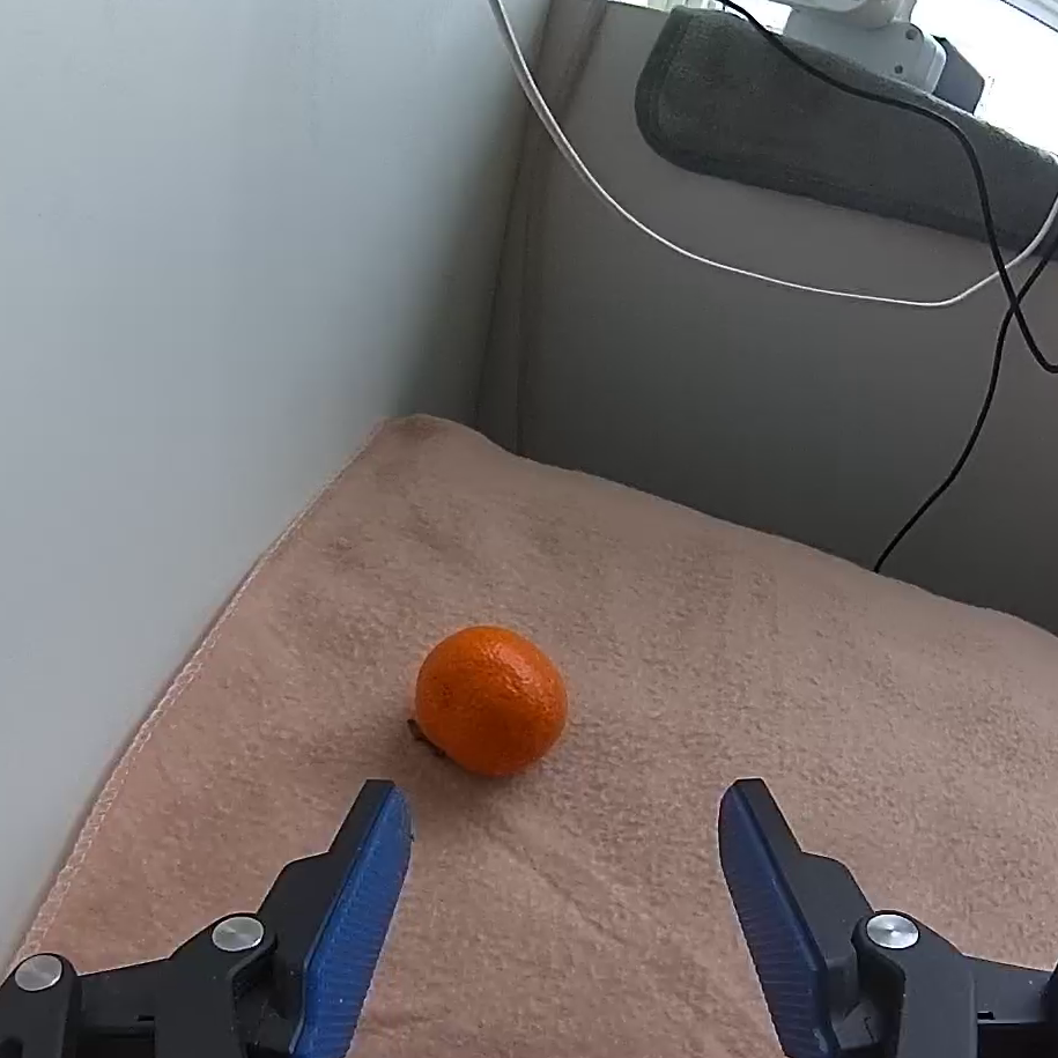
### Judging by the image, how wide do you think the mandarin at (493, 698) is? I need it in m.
0.036 metres.

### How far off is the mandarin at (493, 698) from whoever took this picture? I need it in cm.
15.8 centimetres.

